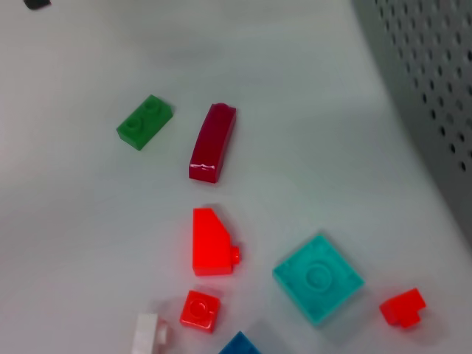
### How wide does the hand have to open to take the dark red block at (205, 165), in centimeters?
1.7 cm.

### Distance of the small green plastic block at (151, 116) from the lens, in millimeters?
263 mm.

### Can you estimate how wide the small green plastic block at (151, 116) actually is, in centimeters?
1.7 cm.

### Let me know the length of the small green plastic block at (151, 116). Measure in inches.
1.3 in.

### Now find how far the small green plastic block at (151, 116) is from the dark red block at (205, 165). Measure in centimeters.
4.9 cm.

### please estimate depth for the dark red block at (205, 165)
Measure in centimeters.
24.3 cm.

